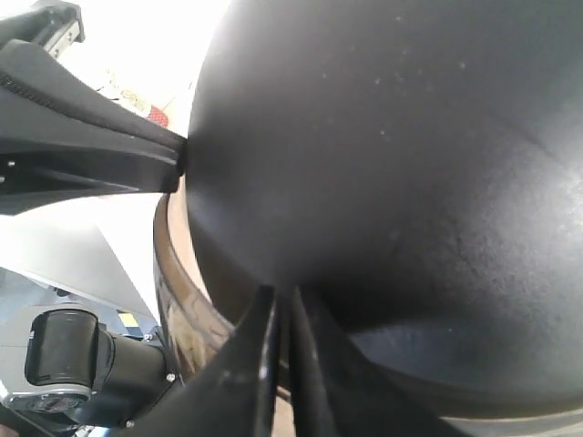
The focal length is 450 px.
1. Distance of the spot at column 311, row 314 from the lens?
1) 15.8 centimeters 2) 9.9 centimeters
2) 9.9 centimeters
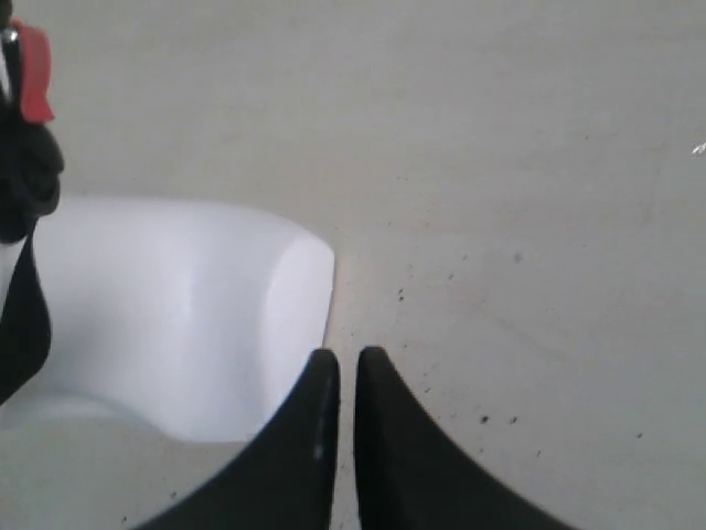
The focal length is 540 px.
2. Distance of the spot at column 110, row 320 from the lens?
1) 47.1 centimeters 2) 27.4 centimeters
2) 27.4 centimeters
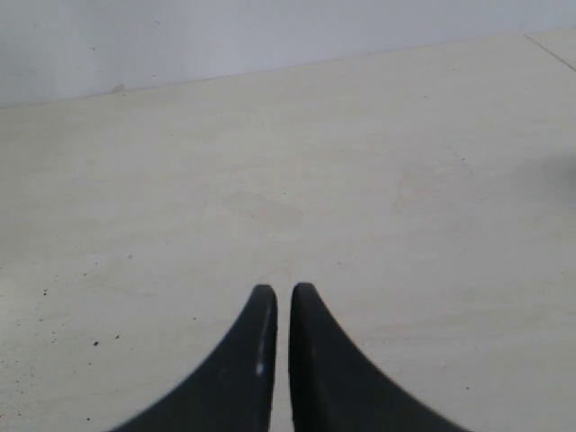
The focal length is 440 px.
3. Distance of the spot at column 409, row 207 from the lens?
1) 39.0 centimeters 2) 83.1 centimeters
1) 39.0 centimeters
